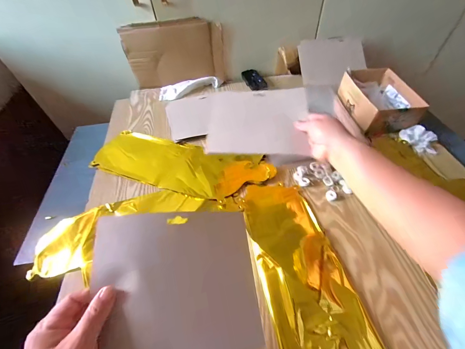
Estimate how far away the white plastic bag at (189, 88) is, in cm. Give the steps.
Endpoints: (159, 98), (222, 81)
Actual size ≈ 20.2 cm
Size in the image = √((222 − 159)² + (98 − 81)²) = 65 px
Focal length ≈ 230 px
Depth = focal length × actual size ÷ size in the image = 230 × 20.2 ÷ 65 = 71.5 cm
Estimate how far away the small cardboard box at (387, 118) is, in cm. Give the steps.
Endpoints: (343, 104), (428, 104)
Actual size ≈ 21.8 cm
Size in the image = 428 − 343 = 85 px
Depth = focal length × actual size ÷ size in the image = 230 × 21.8 ÷ 85 = 59.0 cm
